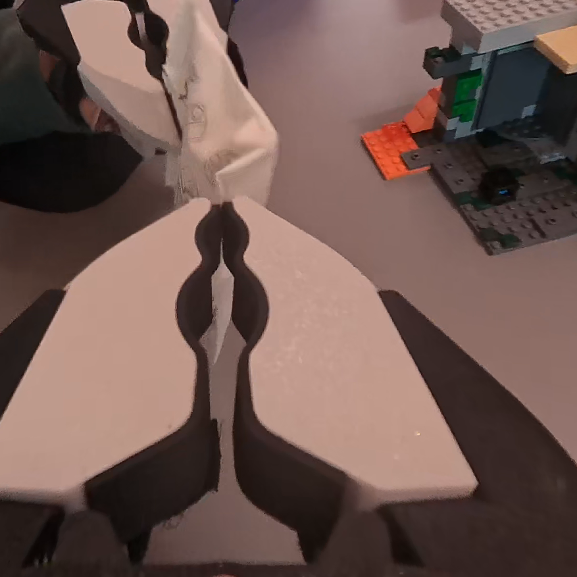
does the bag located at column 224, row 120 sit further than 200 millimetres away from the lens no
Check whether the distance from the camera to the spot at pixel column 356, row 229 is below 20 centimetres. no
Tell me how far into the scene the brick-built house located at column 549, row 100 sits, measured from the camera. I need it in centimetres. 36.4 centimetres
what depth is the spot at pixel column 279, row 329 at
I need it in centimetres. 8.9 centimetres
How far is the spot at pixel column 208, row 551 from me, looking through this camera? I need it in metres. 0.250 metres
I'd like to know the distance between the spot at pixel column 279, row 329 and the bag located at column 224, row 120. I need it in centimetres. 8.1 centimetres
